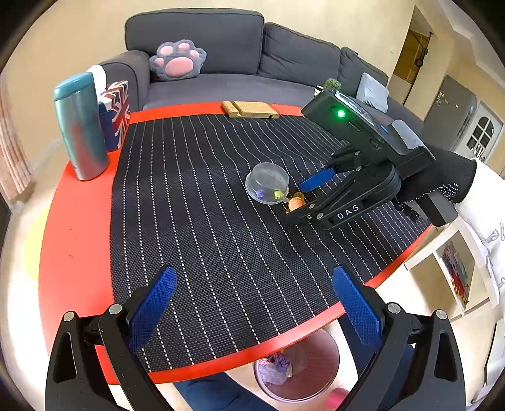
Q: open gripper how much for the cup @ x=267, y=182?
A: 5.7 centimeters.
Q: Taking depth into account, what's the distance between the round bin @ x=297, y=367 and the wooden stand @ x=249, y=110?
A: 72.8 centimeters.
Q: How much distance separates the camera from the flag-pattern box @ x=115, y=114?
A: 23.3 centimeters.
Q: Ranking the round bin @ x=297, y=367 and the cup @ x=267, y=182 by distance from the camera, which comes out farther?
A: The round bin.
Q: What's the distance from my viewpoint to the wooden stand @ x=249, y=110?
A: 41.2 centimeters.
